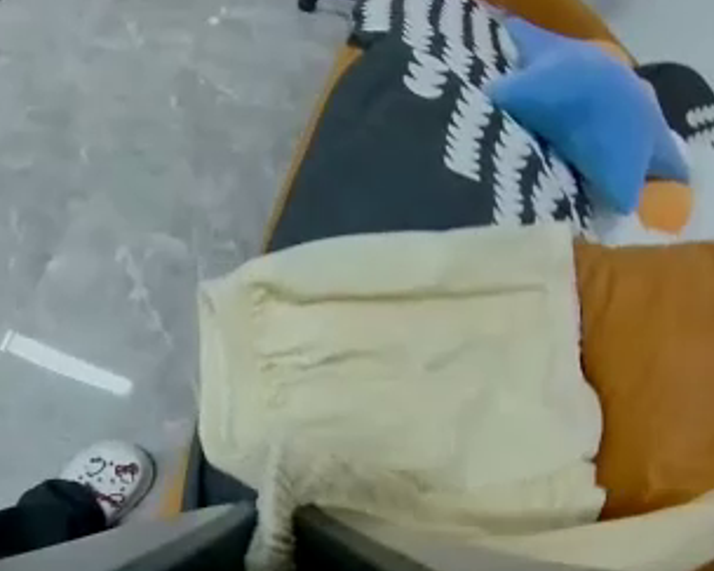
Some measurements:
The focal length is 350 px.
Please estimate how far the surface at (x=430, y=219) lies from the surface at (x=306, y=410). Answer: 21.4 cm.
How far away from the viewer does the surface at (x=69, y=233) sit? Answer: 49.2 cm.
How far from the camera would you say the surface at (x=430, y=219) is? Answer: 34.0 cm.
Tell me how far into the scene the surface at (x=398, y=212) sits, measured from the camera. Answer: 32.7 cm.
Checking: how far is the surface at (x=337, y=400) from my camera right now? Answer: 22.4 cm.
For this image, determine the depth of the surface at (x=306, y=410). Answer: 21.1 cm.
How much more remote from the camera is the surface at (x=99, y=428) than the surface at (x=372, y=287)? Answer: 15.0 cm.
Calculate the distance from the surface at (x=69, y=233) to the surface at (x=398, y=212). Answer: 55.6 cm.
